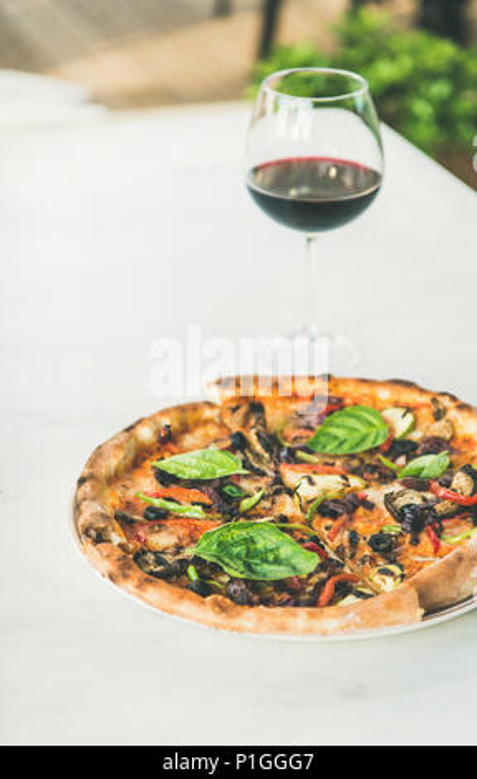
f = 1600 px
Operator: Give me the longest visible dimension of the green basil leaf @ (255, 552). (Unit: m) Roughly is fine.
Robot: approx. 0.07 m
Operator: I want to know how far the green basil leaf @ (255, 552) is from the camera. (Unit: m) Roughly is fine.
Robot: approx. 0.90 m
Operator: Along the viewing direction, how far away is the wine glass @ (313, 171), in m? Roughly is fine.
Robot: approx. 1.17 m
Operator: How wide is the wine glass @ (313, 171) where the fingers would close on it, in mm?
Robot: approx. 99 mm
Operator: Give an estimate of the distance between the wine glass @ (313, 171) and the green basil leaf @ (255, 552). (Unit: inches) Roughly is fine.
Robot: approx. 15 in
